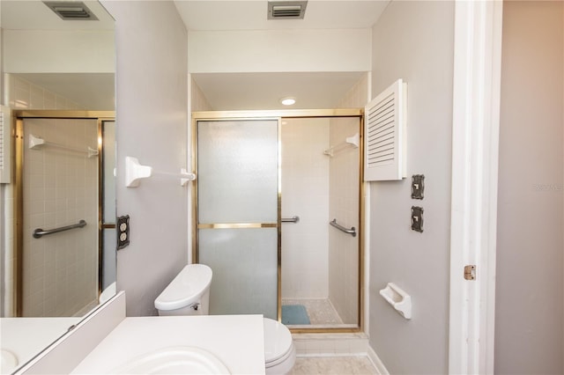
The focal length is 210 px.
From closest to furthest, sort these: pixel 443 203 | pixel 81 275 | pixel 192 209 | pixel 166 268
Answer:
pixel 81 275 < pixel 443 203 < pixel 166 268 < pixel 192 209

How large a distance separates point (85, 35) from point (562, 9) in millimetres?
1901

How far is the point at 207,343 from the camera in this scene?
0.71 meters

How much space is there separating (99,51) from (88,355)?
3.40ft

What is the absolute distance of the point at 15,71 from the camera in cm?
51

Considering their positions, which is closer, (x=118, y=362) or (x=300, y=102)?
(x=118, y=362)

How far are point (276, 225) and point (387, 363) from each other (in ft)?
3.80

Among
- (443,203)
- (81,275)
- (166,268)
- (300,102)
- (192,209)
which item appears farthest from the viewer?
(300,102)

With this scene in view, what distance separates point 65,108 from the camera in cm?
64

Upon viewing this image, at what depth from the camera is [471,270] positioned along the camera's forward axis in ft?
2.68

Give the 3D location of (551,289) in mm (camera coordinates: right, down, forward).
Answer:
(1157, 437, 923)

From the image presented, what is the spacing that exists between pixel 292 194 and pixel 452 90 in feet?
6.29

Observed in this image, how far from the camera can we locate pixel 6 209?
0.50 meters

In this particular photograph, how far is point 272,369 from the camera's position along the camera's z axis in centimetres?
113

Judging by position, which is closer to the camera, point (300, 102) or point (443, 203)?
point (443, 203)

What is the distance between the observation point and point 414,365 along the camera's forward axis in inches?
44.4

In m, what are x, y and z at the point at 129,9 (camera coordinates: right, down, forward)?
(-0.67, -0.79, 0.95)

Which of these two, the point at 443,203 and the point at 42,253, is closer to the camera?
the point at 42,253

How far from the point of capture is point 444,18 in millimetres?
929

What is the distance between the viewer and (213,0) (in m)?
1.36

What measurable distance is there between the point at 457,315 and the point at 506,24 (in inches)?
48.0

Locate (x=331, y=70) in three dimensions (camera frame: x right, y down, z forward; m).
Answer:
(0.39, -0.91, 1.67)

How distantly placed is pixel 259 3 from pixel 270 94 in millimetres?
781
